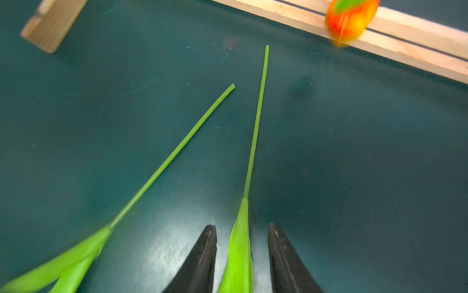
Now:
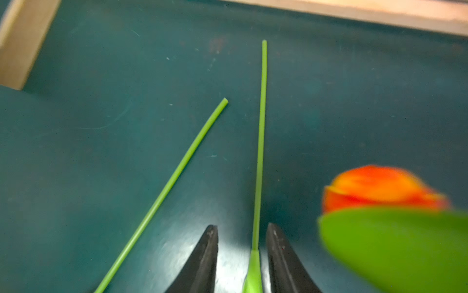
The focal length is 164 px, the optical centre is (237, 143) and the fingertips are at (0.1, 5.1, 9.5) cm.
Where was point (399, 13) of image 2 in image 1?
[364, 41]
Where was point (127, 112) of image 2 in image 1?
[149, 84]
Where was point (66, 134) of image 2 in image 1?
[93, 96]
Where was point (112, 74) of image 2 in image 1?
[138, 51]
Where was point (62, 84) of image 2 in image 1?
[92, 53]
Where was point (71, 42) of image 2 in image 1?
[104, 20]
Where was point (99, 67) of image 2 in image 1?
[127, 44]
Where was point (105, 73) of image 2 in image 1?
[132, 50]
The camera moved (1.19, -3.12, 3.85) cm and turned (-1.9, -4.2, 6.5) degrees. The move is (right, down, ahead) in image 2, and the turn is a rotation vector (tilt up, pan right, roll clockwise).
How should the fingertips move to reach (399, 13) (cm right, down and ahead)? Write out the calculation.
Same point in image 1: (364, 41)
Lens distortion: small
Corrected for the turn = (364, 41) rotated by (1.9, 4.2, -6.5) degrees = (374, 11)
Parallax in x = 374 - 399 = -25 px
Pixels from centre = 374 - 237 = 137 px
Depth = (focal length * move right - pixels from centre * move ahead) / parallax = (164 * 1.19 - 137 * 3.85) / (-25) = (195.16 - 527.45) / (-25) = -332.29 / (-25) = 13.3 cm
Right of the camera ≈ 13.2 cm
Down from the camera ≈ -9.8 cm
Offset = (right, down, depth) - fingertips = (13.2, -9.8, 13.3) - (0.1, 5.1, 9.5) = (13.1, -14.9, 3.8) cm
Between the fingers? no
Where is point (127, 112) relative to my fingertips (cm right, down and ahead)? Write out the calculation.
Same point in image 1: (149, 84)
Lens distortion: small
Corrected for the turn = (149, 84) rotated by (1.9, 4.2, -6.5) degrees = (157, 90)
Parallax in x = 157 - 127 = 30 px
Pixels from centre = 157 - 237 = -80 px
Depth = (focal length * move right - pixels from centre * move ahead) / parallax = (164 * 1.19 - (-80) * 3.85) / 30 = (195.16 - (-308)) / 30 = 503.16 / 30 = 16.8 cm
Right of the camera ≈ -11.4 cm
Down from the camera ≈ -2.9 cm
Offset = (right, down, depth) - fingertips = (-11.4, -2.9, 16.8) - (0.1, 5.1, 9.5) = (-11.5, -8.0, 7.3) cm
Between the fingers? no
